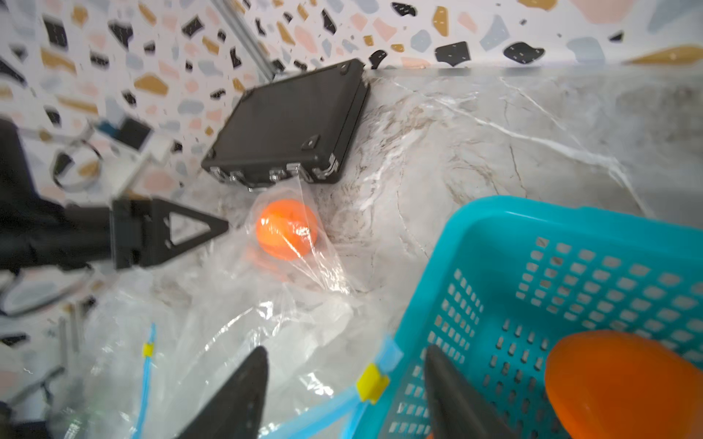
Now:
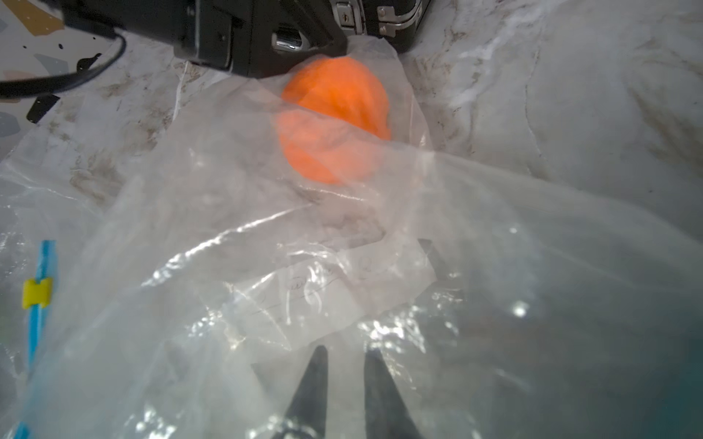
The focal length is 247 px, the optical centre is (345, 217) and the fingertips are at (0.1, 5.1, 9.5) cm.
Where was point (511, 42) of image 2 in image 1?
[389, 168]
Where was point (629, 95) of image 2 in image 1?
[446, 187]
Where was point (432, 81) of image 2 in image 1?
[351, 196]
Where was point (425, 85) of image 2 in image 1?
[347, 200]
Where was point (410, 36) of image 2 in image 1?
[336, 175]
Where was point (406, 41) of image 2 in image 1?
[333, 179]
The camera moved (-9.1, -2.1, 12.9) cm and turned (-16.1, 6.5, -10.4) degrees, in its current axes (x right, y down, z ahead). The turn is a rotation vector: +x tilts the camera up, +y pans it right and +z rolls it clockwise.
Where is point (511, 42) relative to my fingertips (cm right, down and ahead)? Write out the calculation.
Match in image 1: (389, 168)
Lens distortion: small
Without the rotation = (389, 168) rotated by (16.1, -6.5, 10.4) degrees = (379, 99)
Disparity in x = 379 - 511 = -132 px
Pixels from centre = 379 - 345 = 34 px
Depth = (focal length × move right - pixels from centre × move ahead) / disparity = (247 × (-9.1) - 34 × 12.9) / (-132) = (-2247.7 - 438.6) / (-132) = -2686.3 / (-132) = 20.4 cm
Right of the camera ≈ 13.7 cm
Down from the camera ≈ -13.5 cm
From the fingertips = (right, down, depth) - fingertips = (13.7, -13.5, 20.4) - (0.1, 5.1, 9.5) = (13.6, -18.6, 10.9) cm
Between the fingers? no
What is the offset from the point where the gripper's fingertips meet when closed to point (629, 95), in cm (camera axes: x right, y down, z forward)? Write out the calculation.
Match in image 1: (446, 187)
Lens distortion: small
Without the rotation = (446, 187) rotated by (16.1, -6.5, 10.4) degrees = (430, 133)
Disparity in x = 430 - 629 = -199 px
Pixels from centre = 430 - 345 = 85 px
Depth = (focal length × move right - pixels from centre × move ahead) / disparity = (247 × (-9.1) - 85 × 12.9) / (-199) = (-2247.7 - 1096.5) / (-199) = -3344.2 / (-199) = 16.8 cm
Right of the camera ≈ 19.4 cm
Down from the camera ≈ -7.8 cm
From the fingertips = (right, down, depth) - fingertips = (19.4, -7.8, 16.8) - (0.1, 5.1, 9.5) = (19.3, -12.9, 7.3) cm
Between the fingers? no
